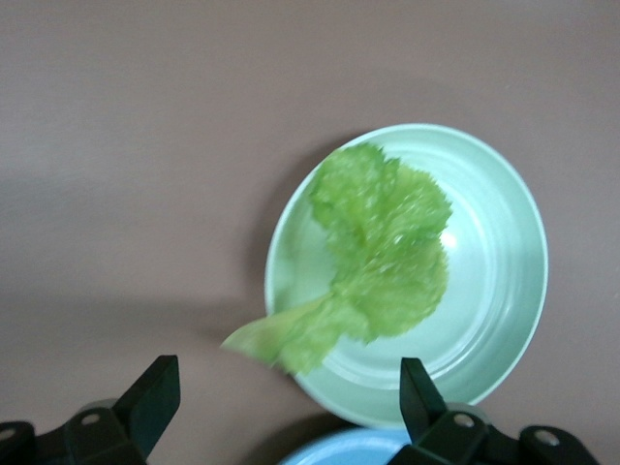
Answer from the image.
Hit the green plate located at [504, 243] sideways toward the nearest side edge of the frame. Which way is that, left or right?
=> right
If you faced the camera, which of your ears, left or right, would be nearer to the green plate located at [504, 243]?
=> left
